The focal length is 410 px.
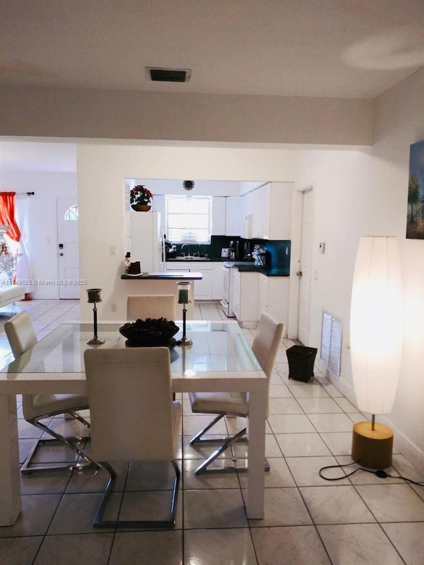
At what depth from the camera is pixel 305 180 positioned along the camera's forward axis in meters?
4.92

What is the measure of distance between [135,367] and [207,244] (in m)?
6.57

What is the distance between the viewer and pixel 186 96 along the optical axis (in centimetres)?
303

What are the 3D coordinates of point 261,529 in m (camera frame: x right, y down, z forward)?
(0.24, 1.22, 2.05)

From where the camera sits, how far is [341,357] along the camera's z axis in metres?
3.81

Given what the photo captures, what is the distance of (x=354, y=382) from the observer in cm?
272

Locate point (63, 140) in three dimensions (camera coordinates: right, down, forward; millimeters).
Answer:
(-1098, -1051, 3072)

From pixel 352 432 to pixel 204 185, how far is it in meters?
5.92

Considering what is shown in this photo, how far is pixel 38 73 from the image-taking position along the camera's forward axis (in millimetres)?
2658

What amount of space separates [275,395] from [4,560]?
241 centimetres

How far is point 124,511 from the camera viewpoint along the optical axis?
7.11 ft

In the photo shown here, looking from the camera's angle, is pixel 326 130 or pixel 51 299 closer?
pixel 326 130

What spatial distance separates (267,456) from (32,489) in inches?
56.3

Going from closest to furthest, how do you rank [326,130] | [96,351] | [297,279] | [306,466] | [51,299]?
[96,351] < [306,466] < [326,130] < [297,279] < [51,299]

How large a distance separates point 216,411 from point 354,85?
7.70 ft

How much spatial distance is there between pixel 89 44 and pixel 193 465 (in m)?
2.50

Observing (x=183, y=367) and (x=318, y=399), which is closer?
(x=183, y=367)

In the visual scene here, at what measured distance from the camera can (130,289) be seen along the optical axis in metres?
5.21

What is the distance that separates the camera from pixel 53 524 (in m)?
2.07

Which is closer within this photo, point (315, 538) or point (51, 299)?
point (315, 538)

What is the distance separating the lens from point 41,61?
8.11 feet

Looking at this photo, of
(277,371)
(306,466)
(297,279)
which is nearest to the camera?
(306,466)

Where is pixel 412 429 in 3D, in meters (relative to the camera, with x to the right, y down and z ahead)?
(1.29, 0.95, 2.67)
